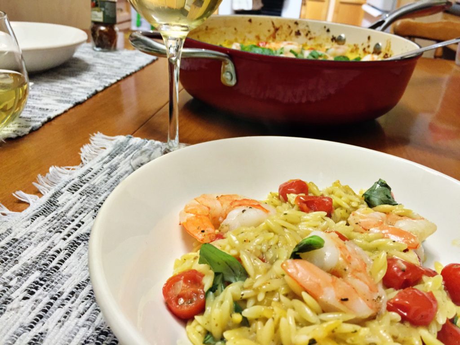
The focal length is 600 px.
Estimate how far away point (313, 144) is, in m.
0.440
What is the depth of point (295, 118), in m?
0.508
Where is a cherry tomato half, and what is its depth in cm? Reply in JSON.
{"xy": [404, 273], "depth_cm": 34.0}
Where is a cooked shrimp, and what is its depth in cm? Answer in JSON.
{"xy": [338, 278], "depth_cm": 32.7}
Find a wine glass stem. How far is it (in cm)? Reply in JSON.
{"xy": [174, 90], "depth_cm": 46.1}
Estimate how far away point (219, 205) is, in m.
0.386
